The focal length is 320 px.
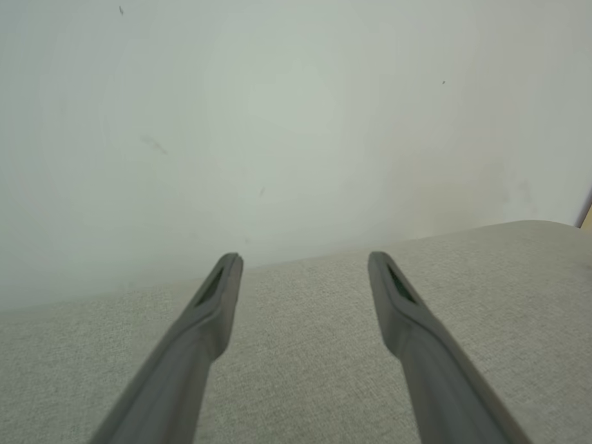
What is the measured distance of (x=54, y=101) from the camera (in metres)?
0.381

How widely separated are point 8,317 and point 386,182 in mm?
610

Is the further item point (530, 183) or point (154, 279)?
point (530, 183)

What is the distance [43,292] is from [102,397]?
0.399 meters

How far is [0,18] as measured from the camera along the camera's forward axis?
33.1 cm

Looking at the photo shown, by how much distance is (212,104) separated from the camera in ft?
1.511

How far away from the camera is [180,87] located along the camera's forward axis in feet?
1.428

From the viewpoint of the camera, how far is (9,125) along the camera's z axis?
37.0cm

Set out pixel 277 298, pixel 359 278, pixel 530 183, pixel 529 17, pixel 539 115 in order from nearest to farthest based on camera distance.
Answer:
pixel 277 298 → pixel 359 278 → pixel 529 17 → pixel 539 115 → pixel 530 183

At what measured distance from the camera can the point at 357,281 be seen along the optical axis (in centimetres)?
30.3

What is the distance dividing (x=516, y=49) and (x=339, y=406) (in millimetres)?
826

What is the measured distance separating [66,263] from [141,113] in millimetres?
245

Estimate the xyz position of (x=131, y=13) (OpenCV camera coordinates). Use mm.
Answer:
(-205, -259, 381)

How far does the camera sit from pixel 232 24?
1.421 feet

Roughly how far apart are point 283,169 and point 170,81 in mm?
218

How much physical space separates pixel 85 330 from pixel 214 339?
7.59 inches

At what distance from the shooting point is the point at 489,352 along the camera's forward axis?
214 millimetres

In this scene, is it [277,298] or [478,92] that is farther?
[478,92]

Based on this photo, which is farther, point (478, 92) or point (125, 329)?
point (478, 92)

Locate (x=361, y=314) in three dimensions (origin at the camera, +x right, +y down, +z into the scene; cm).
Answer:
(5.0, 7.2, 24.8)

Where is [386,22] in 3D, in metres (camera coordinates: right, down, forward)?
(0.152, -0.337, 0.527)

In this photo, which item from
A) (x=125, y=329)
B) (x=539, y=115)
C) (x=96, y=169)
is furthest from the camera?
(x=539, y=115)

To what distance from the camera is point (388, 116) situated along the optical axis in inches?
23.68
